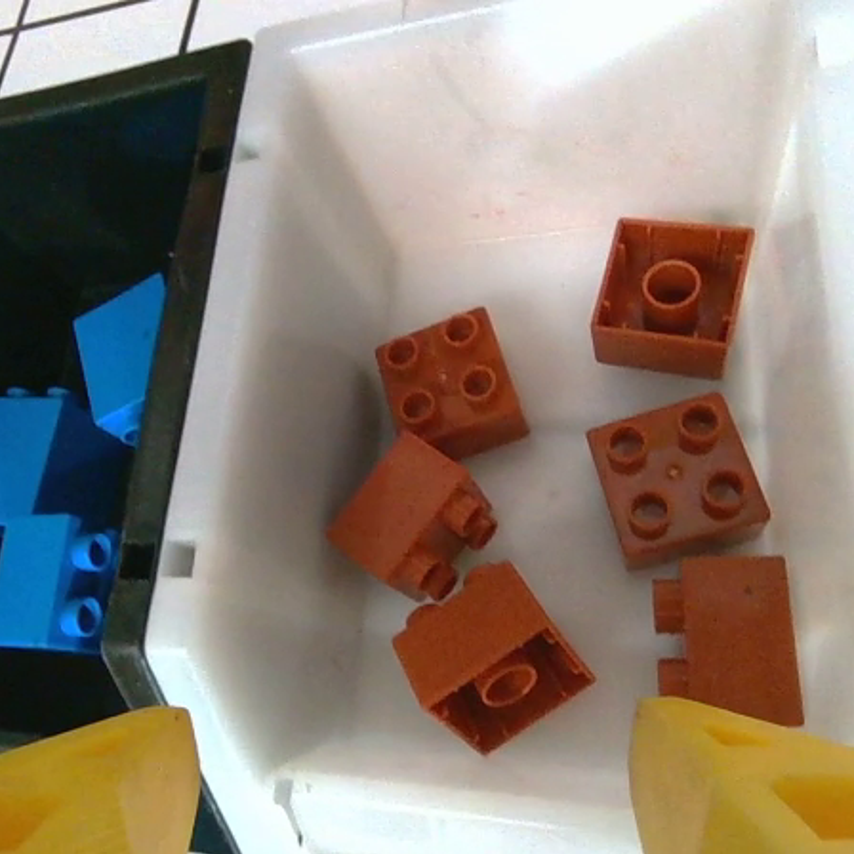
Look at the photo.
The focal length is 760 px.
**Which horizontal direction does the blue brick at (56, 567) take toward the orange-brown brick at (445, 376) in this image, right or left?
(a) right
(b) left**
(a)

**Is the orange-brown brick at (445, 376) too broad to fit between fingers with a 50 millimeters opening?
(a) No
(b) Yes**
(a)

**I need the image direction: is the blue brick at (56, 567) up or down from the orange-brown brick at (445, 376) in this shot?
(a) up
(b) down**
(b)

